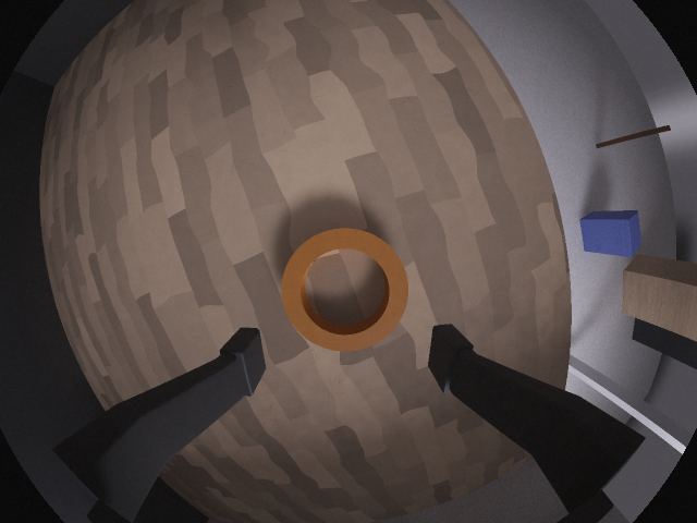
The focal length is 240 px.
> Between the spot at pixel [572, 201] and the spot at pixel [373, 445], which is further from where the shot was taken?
spot at pixel [572, 201]
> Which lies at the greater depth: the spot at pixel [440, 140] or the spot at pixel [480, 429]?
spot at pixel [480, 429]
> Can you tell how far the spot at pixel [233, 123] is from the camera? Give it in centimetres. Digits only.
20.3
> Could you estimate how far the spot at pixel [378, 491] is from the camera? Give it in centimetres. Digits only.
27.0
